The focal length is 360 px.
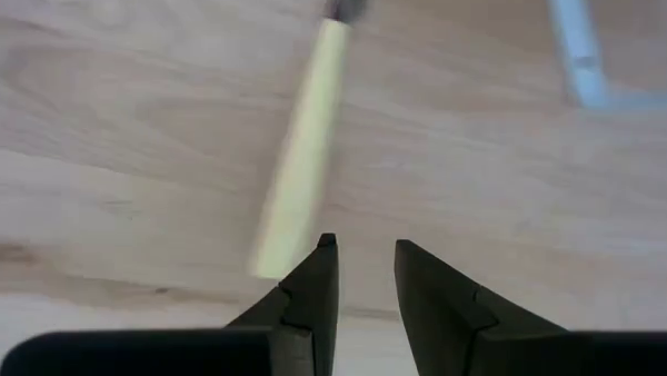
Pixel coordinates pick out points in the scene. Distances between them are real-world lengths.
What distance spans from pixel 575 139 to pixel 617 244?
0.234 feet

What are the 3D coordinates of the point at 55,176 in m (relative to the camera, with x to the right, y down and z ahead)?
(-0.109, -0.005, 0.139)

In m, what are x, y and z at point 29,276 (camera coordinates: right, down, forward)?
(-0.124, 0.036, 0.144)

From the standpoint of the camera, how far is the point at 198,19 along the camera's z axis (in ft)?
0.45

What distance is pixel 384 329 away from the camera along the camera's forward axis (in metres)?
0.18

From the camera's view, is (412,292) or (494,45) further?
(494,45)

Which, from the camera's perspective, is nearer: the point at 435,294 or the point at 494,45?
the point at 435,294

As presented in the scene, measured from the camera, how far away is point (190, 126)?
0.14m

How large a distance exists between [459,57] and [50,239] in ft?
0.62

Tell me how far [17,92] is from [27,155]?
2.3 cm

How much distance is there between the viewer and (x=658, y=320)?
0.733ft

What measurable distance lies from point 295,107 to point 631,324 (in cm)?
24.1

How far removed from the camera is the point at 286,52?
0.15 m

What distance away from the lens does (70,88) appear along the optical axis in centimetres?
13.4

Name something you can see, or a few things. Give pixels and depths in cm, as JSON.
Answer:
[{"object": "knife", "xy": [296, 165], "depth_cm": 15.7}]

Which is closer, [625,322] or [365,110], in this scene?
[365,110]

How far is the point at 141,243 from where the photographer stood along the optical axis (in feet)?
0.49

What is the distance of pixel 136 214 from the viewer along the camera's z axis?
0.15 meters
